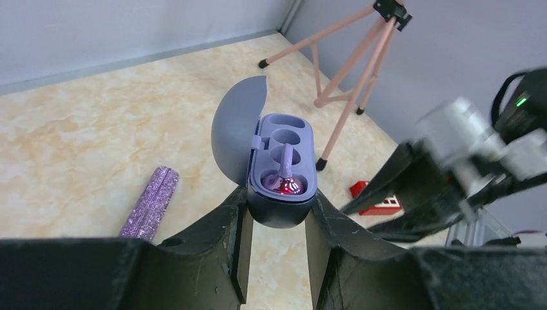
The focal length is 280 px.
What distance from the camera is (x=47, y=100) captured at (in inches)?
16.40

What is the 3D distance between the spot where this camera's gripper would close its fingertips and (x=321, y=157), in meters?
0.43

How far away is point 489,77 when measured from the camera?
25.47 inches

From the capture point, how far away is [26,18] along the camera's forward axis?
1.235 feet

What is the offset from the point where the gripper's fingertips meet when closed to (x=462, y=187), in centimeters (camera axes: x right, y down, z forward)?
(14.9, 0.7, 7.3)

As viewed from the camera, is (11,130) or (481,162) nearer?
(481,162)

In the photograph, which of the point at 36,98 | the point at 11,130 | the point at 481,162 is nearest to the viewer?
the point at 481,162

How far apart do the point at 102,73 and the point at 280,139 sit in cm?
49.0

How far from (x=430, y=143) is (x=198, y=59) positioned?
0.55 meters

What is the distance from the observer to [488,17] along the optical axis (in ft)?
1.97

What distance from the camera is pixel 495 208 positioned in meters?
0.78

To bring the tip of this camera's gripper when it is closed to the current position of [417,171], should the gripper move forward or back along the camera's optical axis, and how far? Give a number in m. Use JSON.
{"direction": "forward", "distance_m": 0.109}

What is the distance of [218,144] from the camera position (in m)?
0.11

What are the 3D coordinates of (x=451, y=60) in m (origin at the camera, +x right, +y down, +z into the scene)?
(0.424, -0.231, 0.675)

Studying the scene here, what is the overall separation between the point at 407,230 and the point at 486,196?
7.9 cm

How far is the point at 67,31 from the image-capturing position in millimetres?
427

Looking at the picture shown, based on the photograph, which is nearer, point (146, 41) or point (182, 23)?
point (146, 41)

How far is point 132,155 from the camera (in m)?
0.43

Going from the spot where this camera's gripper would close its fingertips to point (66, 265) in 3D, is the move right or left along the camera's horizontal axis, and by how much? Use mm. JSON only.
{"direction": "left", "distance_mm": 25}

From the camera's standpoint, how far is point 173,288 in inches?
1.62

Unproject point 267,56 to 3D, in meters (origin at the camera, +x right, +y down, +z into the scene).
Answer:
(-0.029, -0.266, 0.753)

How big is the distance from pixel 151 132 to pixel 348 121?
1.617ft

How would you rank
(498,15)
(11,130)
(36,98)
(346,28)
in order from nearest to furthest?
(11,130), (36,98), (498,15), (346,28)

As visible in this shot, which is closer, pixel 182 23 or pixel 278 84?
pixel 182 23

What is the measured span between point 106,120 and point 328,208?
0.45 meters

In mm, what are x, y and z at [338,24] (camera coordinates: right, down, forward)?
(121, -260, 552)

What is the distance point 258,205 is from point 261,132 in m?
0.04
